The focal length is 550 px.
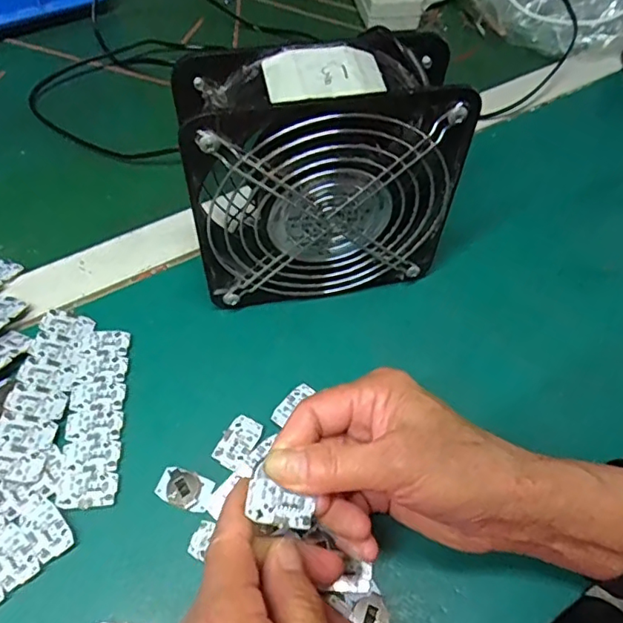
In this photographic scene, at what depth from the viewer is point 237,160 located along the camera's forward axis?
0.261 metres

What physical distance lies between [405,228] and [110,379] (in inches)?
7.76

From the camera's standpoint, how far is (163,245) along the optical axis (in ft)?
1.291

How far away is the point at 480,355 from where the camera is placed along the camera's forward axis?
0.362 m

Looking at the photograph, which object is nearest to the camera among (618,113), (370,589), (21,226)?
(370,589)

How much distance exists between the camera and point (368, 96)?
25.4 cm

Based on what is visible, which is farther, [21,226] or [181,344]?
[21,226]

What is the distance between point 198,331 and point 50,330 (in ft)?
0.290

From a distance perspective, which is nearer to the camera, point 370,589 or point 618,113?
point 370,589

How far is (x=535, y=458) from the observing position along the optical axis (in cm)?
23.7

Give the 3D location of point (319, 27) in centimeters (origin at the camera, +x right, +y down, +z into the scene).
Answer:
(0.9, -31.2, 60.4)

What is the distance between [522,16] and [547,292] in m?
0.297

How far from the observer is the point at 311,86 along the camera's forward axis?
0.257m

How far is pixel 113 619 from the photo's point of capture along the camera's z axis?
25.9cm

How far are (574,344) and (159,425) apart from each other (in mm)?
264

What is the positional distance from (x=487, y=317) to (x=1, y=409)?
0.300m

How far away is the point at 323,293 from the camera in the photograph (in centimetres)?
36.4

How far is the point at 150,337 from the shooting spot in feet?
1.146

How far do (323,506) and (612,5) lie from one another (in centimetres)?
53.9

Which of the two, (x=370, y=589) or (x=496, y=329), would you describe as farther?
(x=496, y=329)

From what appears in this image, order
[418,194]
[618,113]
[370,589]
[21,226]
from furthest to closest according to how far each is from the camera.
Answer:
1. [618,113]
2. [21,226]
3. [418,194]
4. [370,589]

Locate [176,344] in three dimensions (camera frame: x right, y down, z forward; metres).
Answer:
(-0.085, 0.021, 0.347)

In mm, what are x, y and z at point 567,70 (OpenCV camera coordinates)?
(259, -243, 557)
